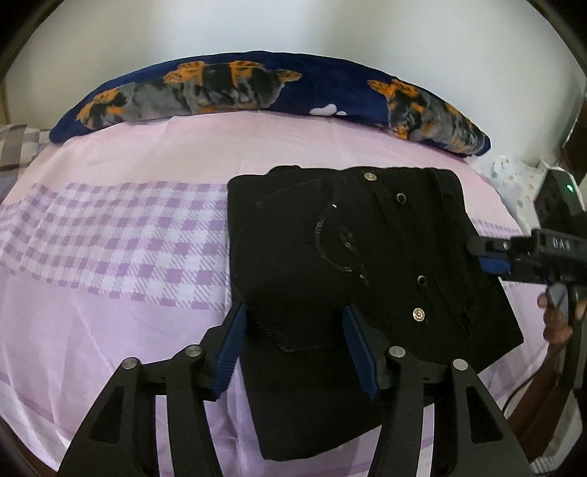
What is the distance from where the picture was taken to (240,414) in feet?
0.364

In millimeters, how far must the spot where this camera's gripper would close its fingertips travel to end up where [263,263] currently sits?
32

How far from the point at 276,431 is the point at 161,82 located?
47.2cm

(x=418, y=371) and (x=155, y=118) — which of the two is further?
(x=155, y=118)

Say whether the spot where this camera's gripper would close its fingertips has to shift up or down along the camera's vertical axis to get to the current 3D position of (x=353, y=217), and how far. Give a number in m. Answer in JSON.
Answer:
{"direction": "up", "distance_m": 0.056}

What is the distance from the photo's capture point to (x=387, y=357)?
72mm

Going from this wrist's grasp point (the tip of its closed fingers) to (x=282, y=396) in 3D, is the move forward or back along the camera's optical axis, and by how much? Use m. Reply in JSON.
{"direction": "back", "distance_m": 0.027}

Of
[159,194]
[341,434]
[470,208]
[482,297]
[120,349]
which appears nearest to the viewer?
[341,434]

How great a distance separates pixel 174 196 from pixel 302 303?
17.3 cm

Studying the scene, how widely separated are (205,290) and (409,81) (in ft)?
2.097

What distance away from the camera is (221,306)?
15.2 centimetres

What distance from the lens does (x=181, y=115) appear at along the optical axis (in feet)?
1.025

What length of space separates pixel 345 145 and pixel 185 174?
247 mm

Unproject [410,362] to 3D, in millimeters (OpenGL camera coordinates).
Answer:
(42, -41, -66)

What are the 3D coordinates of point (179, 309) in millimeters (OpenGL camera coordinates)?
(-82, -44, -143)

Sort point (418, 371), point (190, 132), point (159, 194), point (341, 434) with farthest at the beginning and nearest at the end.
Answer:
point (190, 132) > point (159, 194) > point (341, 434) > point (418, 371)

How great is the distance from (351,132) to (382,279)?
335mm

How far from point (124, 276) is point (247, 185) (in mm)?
132

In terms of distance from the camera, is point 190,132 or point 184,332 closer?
point 184,332

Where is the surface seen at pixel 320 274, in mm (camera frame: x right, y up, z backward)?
(16, -16, -133)

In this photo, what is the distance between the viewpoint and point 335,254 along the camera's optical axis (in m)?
0.141

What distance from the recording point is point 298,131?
33.2 cm

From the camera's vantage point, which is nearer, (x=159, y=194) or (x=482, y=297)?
(x=482, y=297)

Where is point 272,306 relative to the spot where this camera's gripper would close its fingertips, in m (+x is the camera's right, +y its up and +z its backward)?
(-0.012, 0.001, 0.005)

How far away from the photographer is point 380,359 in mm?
73

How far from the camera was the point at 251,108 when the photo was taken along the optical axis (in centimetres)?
34.8

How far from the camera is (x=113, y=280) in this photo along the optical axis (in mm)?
142
